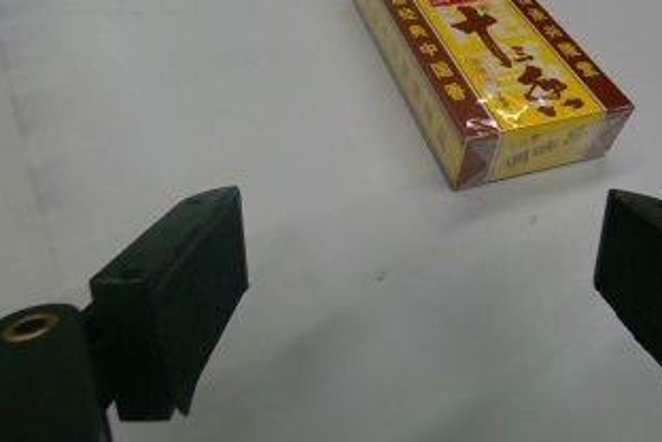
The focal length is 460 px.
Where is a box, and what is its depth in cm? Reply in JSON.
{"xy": [520, 109], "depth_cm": 13.7}
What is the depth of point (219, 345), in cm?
11.3
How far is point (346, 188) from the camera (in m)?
0.145
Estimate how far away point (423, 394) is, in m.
0.108
